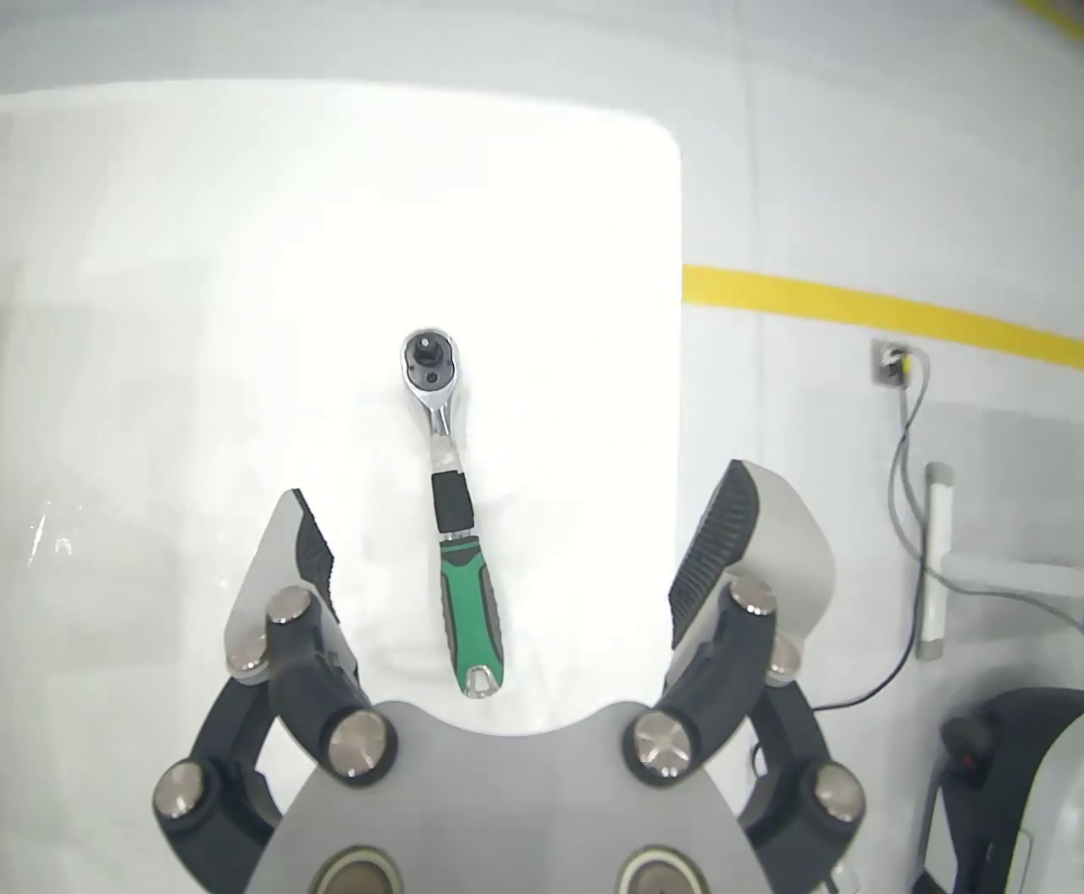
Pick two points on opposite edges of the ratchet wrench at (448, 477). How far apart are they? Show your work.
Real size ~ 19.2 cm
Edge pixels: (425, 329), (482, 696)
Apparent size = sqrt((482 - 425)**2 + (696 - 329)**2) = 371 px
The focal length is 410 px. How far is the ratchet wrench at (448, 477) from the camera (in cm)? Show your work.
Depth = focal length * real size / apparent size = 410 * 19.2 / 371 = 21.2 cm
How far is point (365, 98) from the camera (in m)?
0.234
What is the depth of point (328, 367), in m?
0.230
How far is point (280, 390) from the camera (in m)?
0.227
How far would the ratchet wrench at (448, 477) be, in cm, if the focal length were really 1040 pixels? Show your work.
Depth = focal length * real size / apparent size = 1040 * 19.2 / 371 = 53.8 cm
